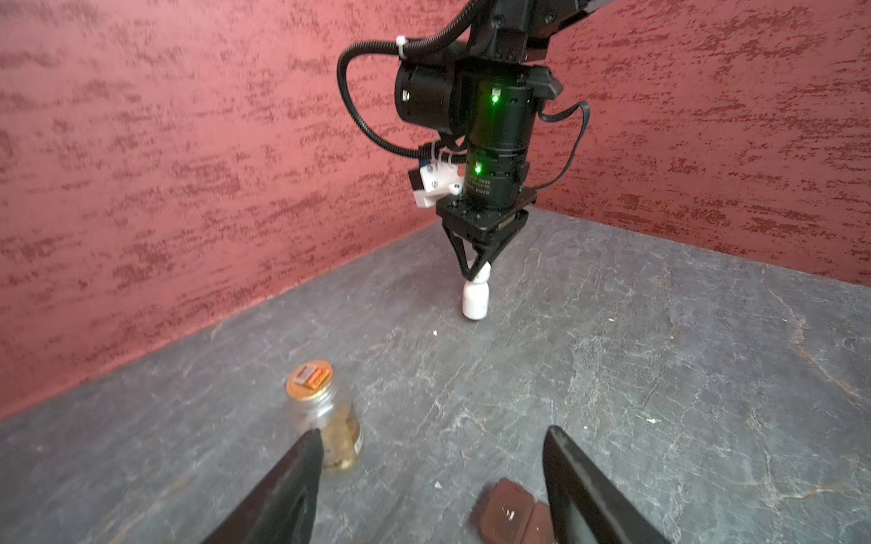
Input: Estimate the left/right move needed to align the gripper with the loose pill near [434, 332]. [mm]
Output: right by 7 millimeters
Input: how far forward along the tool axis is the loose pill near [434, 332] relative to the finger tips
A: 280 millimeters
B: 406 millimeters
C: 854 millimeters
D: 589 millimeters
Output: A
